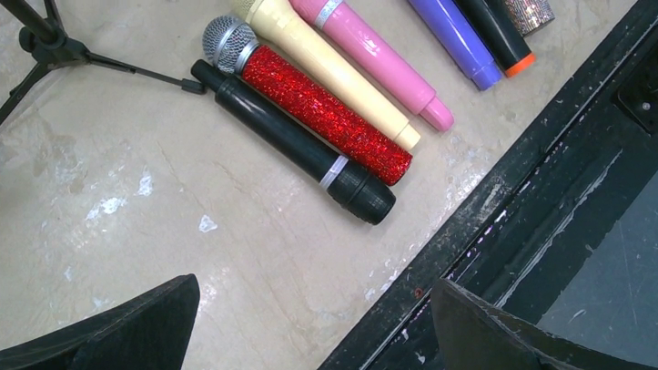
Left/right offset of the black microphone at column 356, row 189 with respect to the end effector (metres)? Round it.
Maybe 0.03 metres to the right.
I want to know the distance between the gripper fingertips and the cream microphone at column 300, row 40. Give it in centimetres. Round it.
The cream microphone at column 300, row 40 is 30 centimetres away.
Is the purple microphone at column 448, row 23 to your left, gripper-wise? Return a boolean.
False
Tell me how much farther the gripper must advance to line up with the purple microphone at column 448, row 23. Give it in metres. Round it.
Approx. 0.35 metres.
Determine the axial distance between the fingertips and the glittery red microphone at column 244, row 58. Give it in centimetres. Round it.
27 centimetres from the fingertips.
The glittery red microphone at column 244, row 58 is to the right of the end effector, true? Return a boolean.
False
